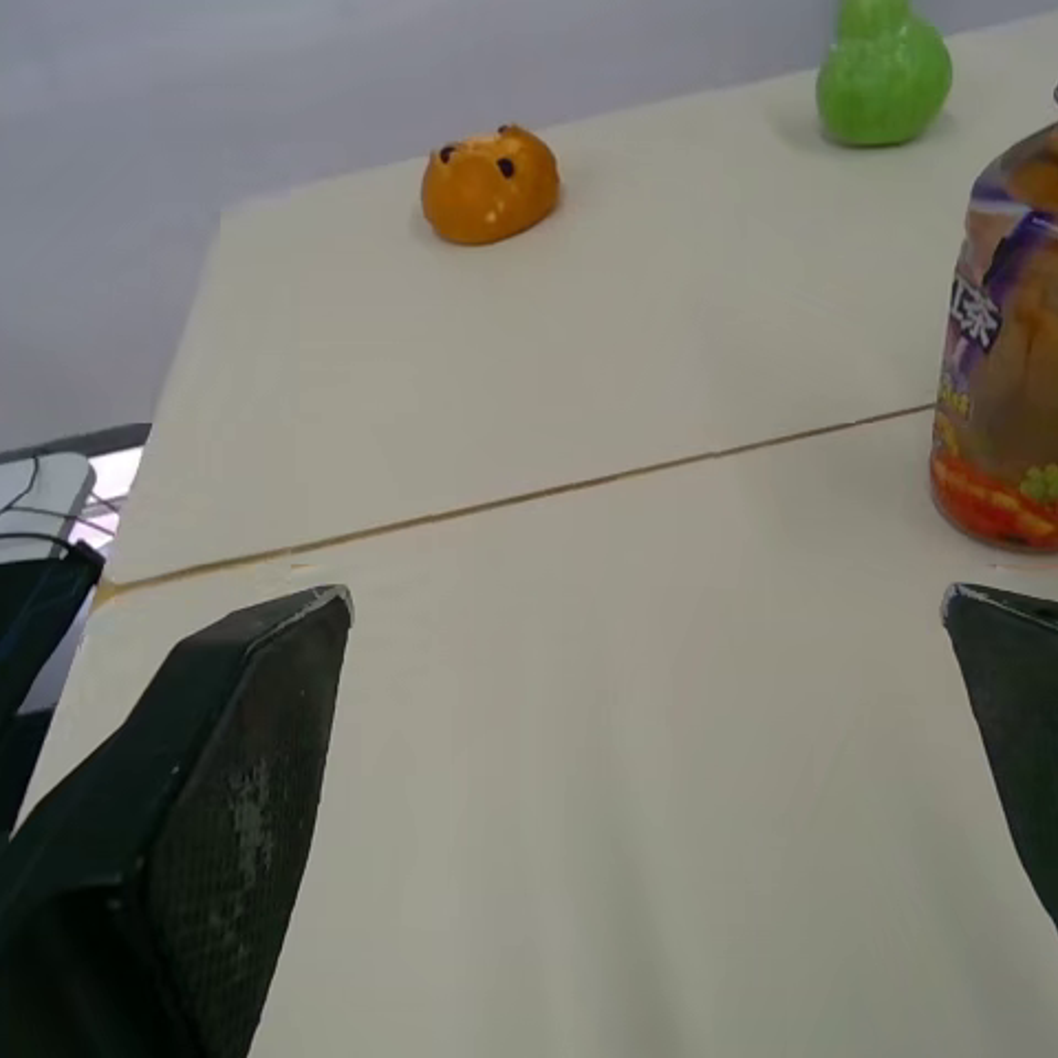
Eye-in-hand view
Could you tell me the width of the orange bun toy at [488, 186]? roughly 81mm
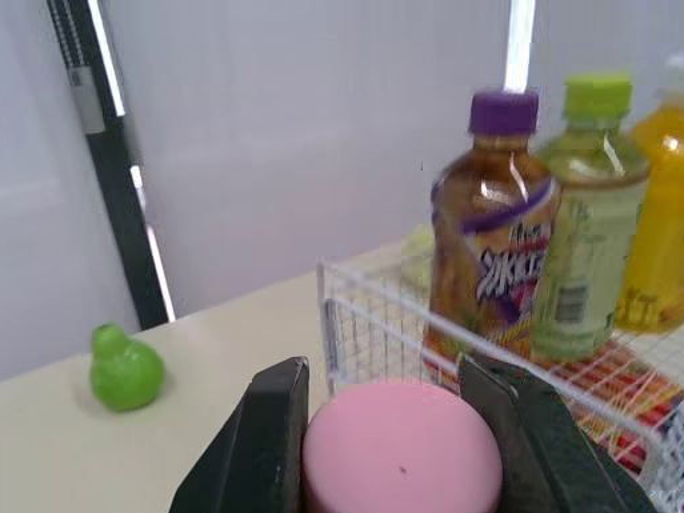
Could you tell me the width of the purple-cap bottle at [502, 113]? roughly 19mm
